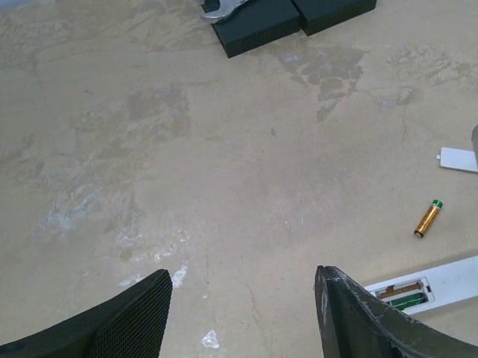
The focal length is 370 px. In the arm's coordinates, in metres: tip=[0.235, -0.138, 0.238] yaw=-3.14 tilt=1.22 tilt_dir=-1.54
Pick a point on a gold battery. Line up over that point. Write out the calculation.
Gold battery: at (436, 204)
Spot straight below the gripper: (274, 322)
Gap right in the picture ≈ 0.167 m
Gap up in the picture ≈ 0.115 m
Picture right, in the arm's axes = (cos(yaw), sin(yaw)) = (cos(-3.14), sin(-3.14)) = (-1.000, -0.002)
Picture up, in the arm's axes = (-sin(yaw), cos(yaw)) = (0.002, -1.000)
Move = gap right × picture right + gap up × picture up = 0.167 × (-1.000, -0.002) + 0.115 × (0.002, -1.000) = (-0.167, -0.115) m
Target = tip + move = (0.235, -0.138) + (-0.167, -0.115) = (0.068, -0.253) m
Distance to move = √((-0.167)² + (-0.115)²) = 0.203 m
Lined up before the move (within 0.02 m)? 0.203 ≥ 0.02, so no
